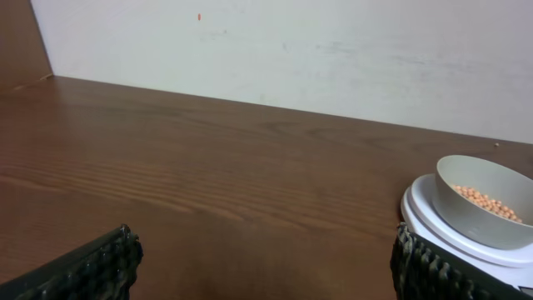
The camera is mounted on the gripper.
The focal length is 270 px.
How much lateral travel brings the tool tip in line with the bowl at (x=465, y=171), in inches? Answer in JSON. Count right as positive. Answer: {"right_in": 9.7}
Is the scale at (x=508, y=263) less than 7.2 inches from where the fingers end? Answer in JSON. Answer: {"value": false}
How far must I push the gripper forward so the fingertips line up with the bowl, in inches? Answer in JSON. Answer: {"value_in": 8.7}
